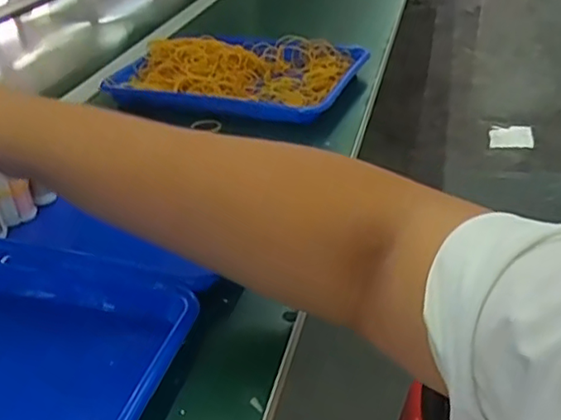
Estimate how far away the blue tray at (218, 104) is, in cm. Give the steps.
Opposite edges: (115, 72), (345, 89)
Real span ≈ 32.5 cm
Span in pixels = sqrt((345 - 115)^2 + (89 - 72)^2) = 231 px
Focal length ≈ 600 px
Depth = focal length * real span / span in pixels = 600 * 32.5 / 231 = 84.4 cm
